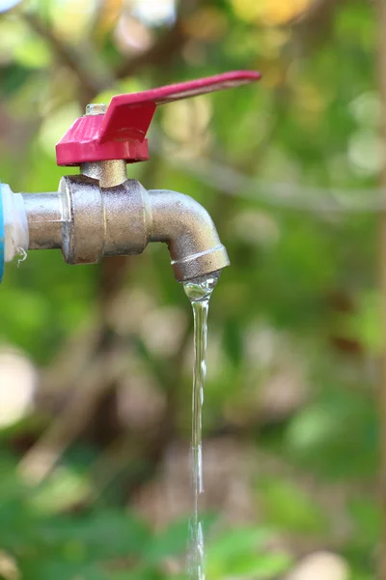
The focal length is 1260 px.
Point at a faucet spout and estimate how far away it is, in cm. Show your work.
Location: (186, 234)
Edges: (155, 189), (211, 272)
Apparent size = √((211 - 155)² + (272 - 189)²) = 100 px
True size ≈ 4.4 cm
Depth = focal length × true size / apparent size = 1260 × 4.4 / 100 = 55.4 cm
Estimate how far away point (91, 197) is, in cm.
53.3
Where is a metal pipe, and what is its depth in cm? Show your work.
Location: (124, 225)
Edges: (25, 208), (222, 245)
Apparent size = √((222 - 25)² + (245 - 208)²) = 200 px
True size ≈ 8.5 cm
Depth = focal length × true size / apparent size = 1260 × 8.5 / 200 = 53.5 cm
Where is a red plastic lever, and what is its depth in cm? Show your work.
Location: (133, 121)
Edges: (56, 156), (259, 72)
Apparent size = √((259 - 56)² + (156 - 72)²) = 220 px
True size ≈ 9.2 cm
Depth = focal length × true size / apparent size = 1260 × 9.2 / 220 = 52.7 cm
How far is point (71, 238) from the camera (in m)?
0.53
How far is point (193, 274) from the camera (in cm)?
55.9
